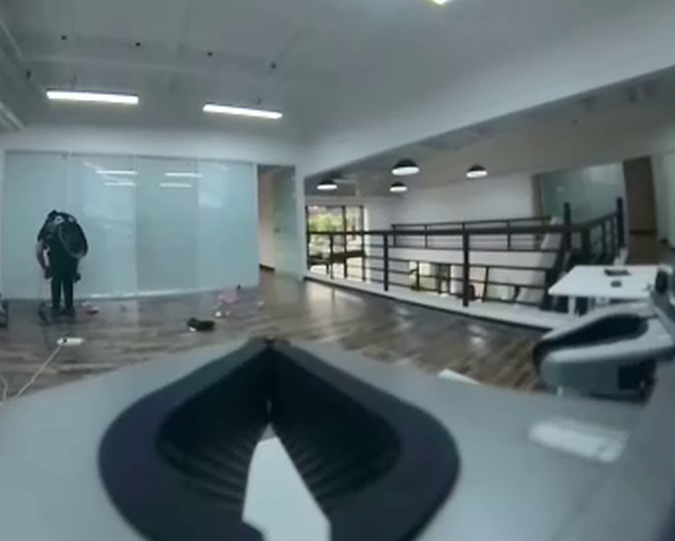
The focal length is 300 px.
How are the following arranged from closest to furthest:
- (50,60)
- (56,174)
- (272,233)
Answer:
(50,60), (56,174), (272,233)

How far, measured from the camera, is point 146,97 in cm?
350.3

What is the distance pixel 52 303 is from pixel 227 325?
239.4 cm

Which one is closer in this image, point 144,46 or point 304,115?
point 144,46

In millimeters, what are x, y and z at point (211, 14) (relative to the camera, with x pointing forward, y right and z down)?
(2314, -1282, -2828)

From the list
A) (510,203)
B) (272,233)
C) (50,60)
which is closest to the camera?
(50,60)

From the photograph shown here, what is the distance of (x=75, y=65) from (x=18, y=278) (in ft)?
10.532

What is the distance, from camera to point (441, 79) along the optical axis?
310.0 centimetres

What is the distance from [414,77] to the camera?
3.349 meters

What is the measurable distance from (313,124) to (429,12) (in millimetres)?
2800

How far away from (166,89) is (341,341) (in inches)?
176.01

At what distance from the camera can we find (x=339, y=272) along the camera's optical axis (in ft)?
18.654

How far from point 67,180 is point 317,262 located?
445.1cm

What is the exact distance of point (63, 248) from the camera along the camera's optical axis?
2562mm

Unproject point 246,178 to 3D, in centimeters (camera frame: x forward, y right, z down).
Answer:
(481.6, -154.5, -159.2)

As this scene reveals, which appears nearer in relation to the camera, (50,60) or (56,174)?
(50,60)

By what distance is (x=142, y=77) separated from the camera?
3110 millimetres

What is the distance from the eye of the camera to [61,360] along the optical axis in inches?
68.63

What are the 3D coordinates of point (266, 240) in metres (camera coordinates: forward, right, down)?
(6.138, -1.471, -0.598)

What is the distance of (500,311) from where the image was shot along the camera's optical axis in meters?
3.246

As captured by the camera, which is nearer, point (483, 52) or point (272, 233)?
point (483, 52)

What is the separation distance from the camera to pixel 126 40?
2.322 m

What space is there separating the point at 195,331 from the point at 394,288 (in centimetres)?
291.1
